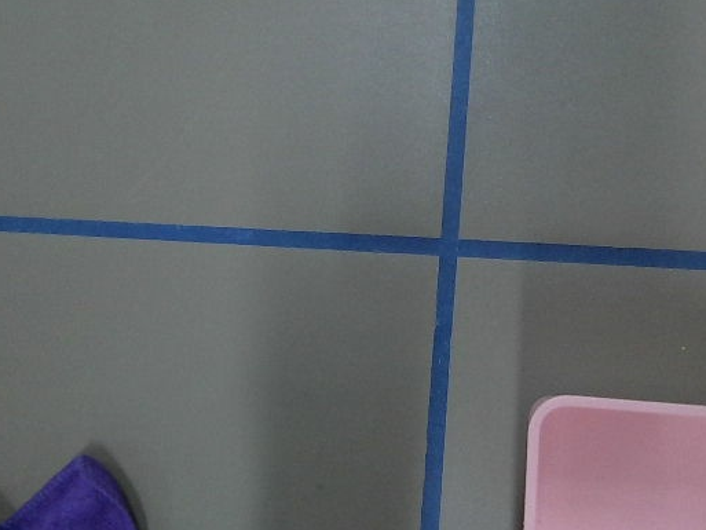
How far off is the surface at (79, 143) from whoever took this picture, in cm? About 40.7 cm.
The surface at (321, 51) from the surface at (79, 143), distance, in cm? About 16.2 cm.
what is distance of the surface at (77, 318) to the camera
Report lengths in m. About 0.396 m.
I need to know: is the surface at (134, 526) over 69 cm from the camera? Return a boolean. False
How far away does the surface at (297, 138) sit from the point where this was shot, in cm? About 38.1 cm.
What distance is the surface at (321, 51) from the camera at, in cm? About 38.3 cm.
